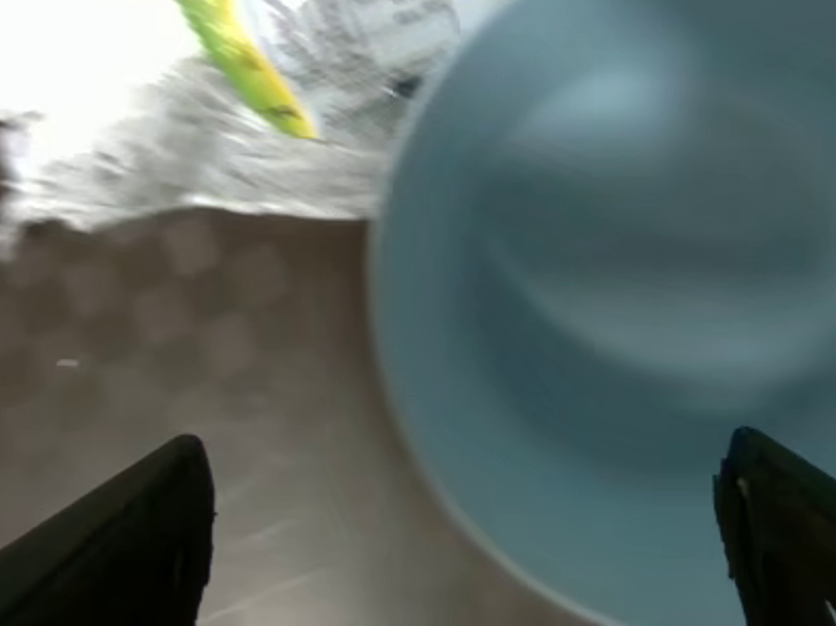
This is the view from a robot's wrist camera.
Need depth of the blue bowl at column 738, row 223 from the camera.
The camera is 16 cm from the blue bowl.
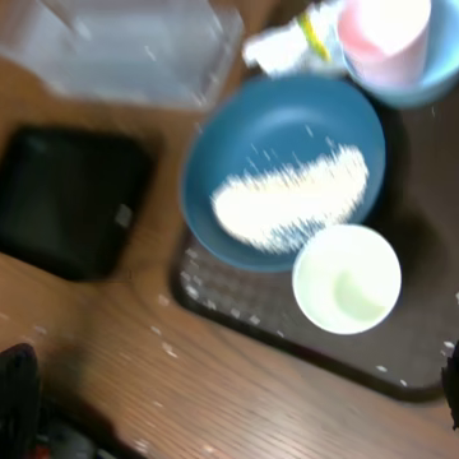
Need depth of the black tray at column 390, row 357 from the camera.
The camera is 34 cm from the black tray at column 390, row 357.
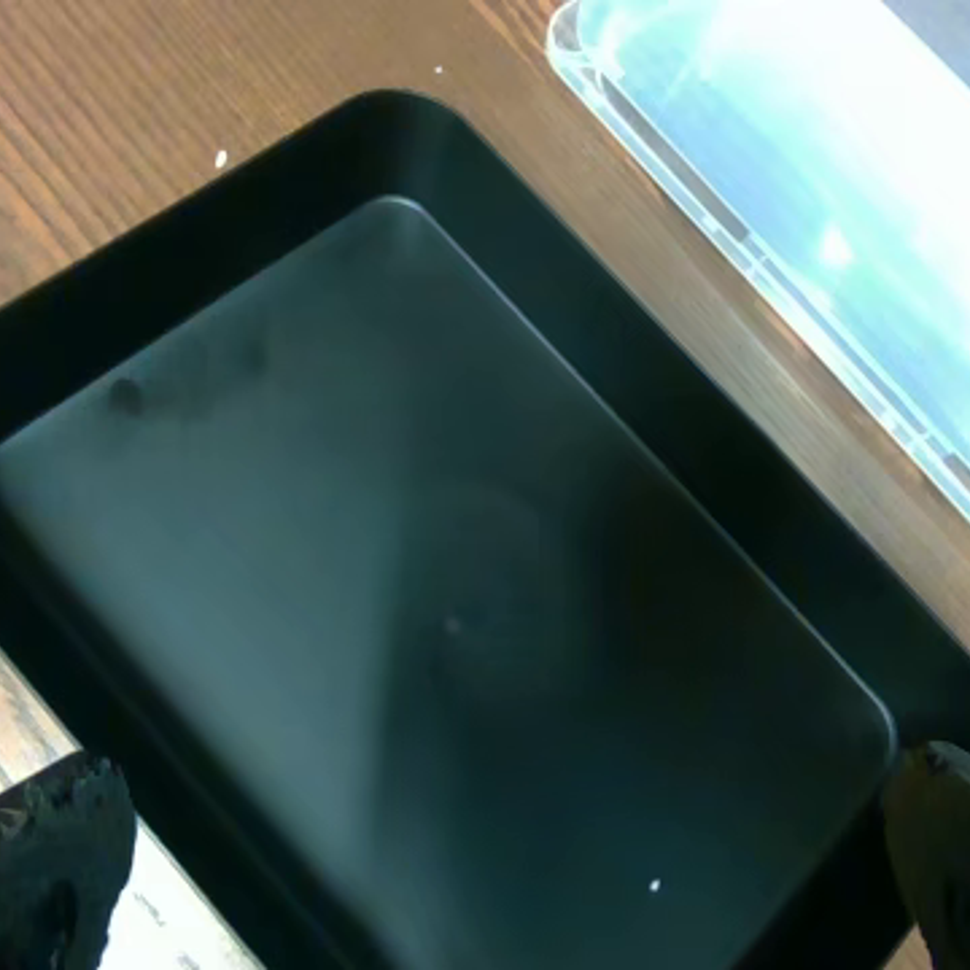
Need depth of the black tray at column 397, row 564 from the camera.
The camera is 26 cm from the black tray.
